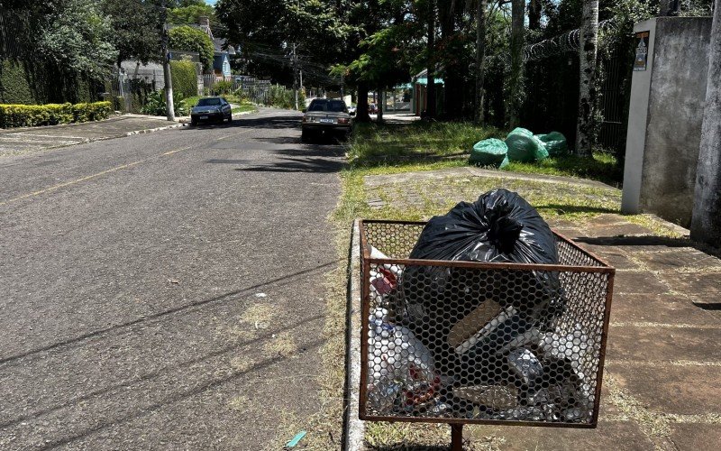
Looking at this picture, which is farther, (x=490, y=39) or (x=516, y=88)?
(x=490, y=39)

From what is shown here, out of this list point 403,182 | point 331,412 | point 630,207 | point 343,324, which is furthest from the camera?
point 403,182

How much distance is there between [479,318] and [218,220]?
245 inches

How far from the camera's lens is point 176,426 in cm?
342

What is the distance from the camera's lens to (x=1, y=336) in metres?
4.55

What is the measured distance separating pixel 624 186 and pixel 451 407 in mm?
6870

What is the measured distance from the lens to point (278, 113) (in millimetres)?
50500

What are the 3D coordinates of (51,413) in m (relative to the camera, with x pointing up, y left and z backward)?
(-1.04, 1.71, -3.52)

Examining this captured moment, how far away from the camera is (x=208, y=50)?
69.9 meters

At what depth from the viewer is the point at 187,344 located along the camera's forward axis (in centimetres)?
449

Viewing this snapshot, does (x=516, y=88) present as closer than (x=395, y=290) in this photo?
No

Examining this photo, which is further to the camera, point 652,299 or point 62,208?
point 62,208

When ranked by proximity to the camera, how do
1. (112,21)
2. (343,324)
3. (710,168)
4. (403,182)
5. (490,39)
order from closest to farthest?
(343,324) < (710,168) < (403,182) < (490,39) < (112,21)

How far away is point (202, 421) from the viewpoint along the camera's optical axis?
11.4ft

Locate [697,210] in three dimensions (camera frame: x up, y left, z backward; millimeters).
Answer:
(162, -3657, -6926)

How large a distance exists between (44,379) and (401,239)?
7.76 ft

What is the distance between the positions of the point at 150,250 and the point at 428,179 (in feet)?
19.6

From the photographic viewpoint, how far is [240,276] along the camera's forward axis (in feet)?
19.8

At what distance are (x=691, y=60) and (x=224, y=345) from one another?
6501 millimetres

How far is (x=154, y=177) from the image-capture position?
12.1 meters

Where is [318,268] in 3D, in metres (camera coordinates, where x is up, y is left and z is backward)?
(-0.43, 0.42, -6.35)

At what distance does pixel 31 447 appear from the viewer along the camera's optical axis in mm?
3201

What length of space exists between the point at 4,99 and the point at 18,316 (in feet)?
77.5
